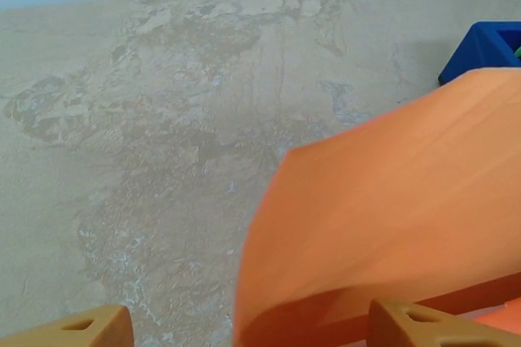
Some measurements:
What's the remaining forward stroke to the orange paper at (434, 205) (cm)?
1.8 centimeters
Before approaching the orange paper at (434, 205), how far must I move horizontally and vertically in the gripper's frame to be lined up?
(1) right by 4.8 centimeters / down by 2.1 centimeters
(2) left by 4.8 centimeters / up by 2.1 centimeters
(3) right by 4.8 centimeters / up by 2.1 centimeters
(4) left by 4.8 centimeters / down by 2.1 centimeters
3
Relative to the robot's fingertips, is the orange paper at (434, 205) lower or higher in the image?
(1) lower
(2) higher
2
